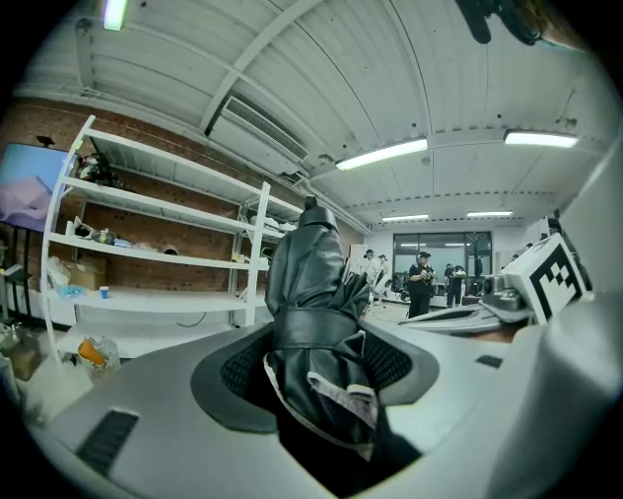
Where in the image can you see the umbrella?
[309, 294]

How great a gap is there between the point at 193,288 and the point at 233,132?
1982 mm

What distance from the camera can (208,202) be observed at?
1683mm

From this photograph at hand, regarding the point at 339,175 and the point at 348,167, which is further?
the point at 339,175

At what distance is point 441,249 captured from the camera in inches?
158.11

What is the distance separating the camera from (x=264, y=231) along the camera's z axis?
1671 mm

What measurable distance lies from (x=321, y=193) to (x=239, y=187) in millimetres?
1823

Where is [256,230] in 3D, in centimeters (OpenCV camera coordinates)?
(-59.6, -21.0, 156.6)

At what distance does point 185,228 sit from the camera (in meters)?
1.484

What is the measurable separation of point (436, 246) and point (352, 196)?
3421mm

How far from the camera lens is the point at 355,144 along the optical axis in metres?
1.883

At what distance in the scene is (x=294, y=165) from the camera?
6.850 feet

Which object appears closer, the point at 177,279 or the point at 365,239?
the point at 177,279

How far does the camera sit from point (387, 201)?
11.398 ft

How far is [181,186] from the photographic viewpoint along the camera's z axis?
1.390 m

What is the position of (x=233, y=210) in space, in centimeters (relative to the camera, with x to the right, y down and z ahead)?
(-111.9, -55.6, 195.5)

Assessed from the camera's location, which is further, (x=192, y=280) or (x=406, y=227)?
(x=406, y=227)

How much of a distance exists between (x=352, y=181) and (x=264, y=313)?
9.824ft
